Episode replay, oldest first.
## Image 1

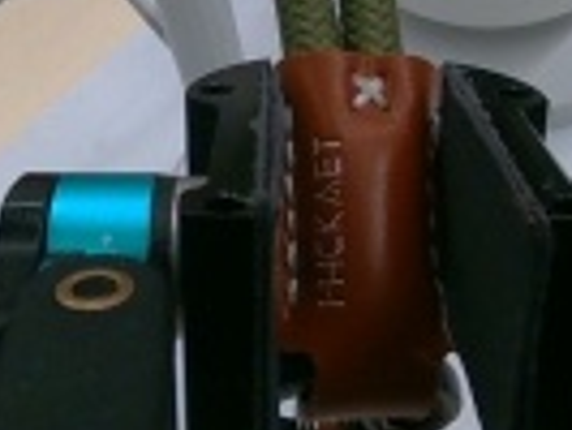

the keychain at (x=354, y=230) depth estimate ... 0.098 meters
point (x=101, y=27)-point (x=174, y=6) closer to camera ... point (x=174, y=6)
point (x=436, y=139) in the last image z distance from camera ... 0.106 meters
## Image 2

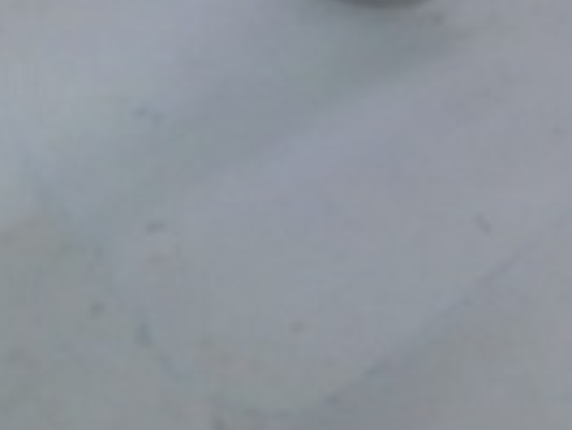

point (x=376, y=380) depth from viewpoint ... 0.230 meters
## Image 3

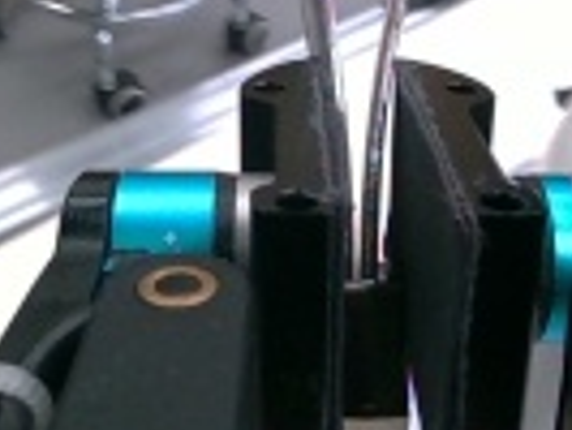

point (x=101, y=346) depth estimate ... 0.065 meters
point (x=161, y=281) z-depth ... 0.072 meters
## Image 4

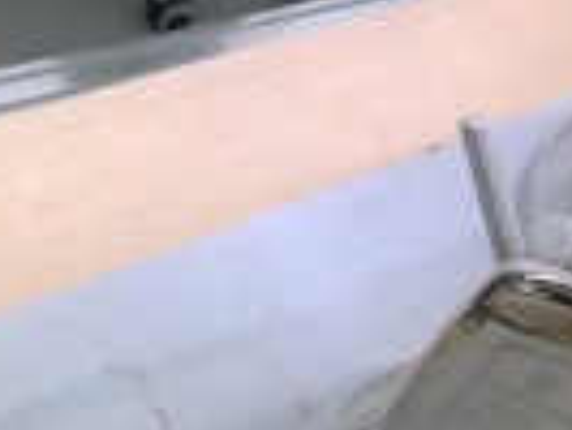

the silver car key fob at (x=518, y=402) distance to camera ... 0.187 meters
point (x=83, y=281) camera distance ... 0.315 meters
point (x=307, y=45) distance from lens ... 0.401 meters
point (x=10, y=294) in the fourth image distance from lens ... 0.307 meters
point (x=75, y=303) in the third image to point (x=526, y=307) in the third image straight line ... 0.037 meters
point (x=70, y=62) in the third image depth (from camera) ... 1.265 meters
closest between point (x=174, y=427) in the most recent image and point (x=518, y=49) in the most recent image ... point (x=174, y=427) in the most recent image
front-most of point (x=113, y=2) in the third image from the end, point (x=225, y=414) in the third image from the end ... point (x=225, y=414) in the third image from the end
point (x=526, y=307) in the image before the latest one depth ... 0.079 meters
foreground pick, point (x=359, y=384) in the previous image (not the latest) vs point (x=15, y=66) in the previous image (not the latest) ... point (x=359, y=384) in the previous image (not the latest)
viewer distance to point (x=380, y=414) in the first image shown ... 0.101 meters
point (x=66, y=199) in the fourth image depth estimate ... 0.331 meters
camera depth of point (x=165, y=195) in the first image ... 0.088 meters
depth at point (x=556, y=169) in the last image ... 0.356 meters
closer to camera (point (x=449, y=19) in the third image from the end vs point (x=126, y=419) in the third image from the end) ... point (x=126, y=419) in the third image from the end
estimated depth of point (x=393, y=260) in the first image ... 0.099 meters
